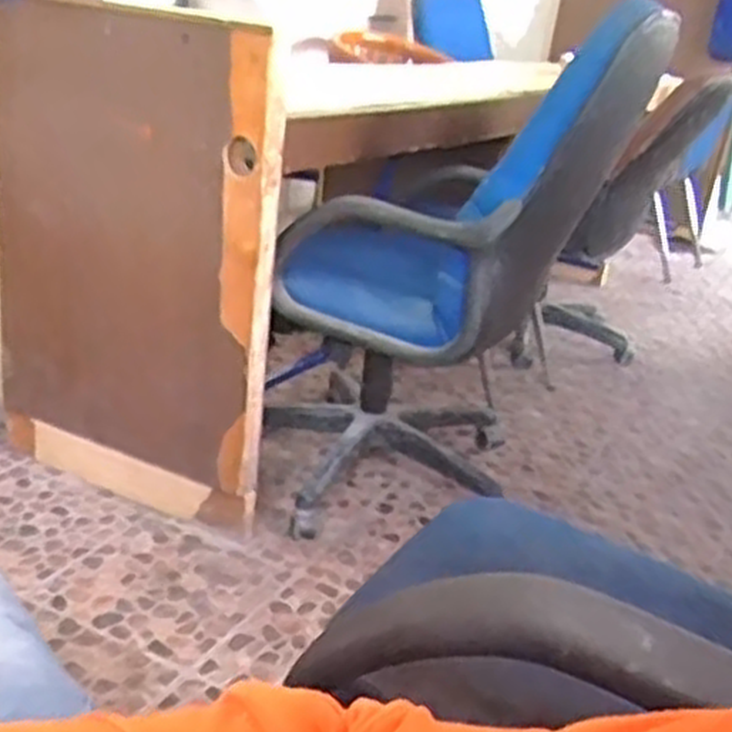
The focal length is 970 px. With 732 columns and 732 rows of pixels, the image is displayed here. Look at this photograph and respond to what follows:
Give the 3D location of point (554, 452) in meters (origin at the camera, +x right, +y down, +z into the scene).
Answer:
(0.429, 0.196, 2.195)

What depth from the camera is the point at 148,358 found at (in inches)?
67.40

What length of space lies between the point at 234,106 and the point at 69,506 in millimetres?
798

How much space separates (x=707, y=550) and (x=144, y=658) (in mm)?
1085

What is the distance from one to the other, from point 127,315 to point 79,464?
374 millimetres

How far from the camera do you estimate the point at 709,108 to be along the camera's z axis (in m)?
2.28

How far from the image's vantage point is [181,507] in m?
1.80

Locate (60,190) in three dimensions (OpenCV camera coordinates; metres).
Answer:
(-0.532, -0.305, 1.709)

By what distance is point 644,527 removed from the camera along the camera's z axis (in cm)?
189.7

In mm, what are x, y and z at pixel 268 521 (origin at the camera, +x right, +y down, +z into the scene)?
(-184, 295, 1822)

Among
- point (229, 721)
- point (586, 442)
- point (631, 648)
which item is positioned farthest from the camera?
point (586, 442)

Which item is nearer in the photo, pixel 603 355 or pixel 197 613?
pixel 197 613

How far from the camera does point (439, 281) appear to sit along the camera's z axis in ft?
5.33

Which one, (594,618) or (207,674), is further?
(207,674)

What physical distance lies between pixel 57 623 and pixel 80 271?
608 millimetres

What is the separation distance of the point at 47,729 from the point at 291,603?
51.42 inches

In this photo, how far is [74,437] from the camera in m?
1.86

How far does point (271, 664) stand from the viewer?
4.701 ft

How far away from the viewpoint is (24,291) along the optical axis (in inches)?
70.45

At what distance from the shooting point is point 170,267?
5.314 feet

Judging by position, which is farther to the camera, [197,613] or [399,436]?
[399,436]

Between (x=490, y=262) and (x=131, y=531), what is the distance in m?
0.80

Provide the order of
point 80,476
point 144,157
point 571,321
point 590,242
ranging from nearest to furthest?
point 144,157 → point 80,476 → point 590,242 → point 571,321
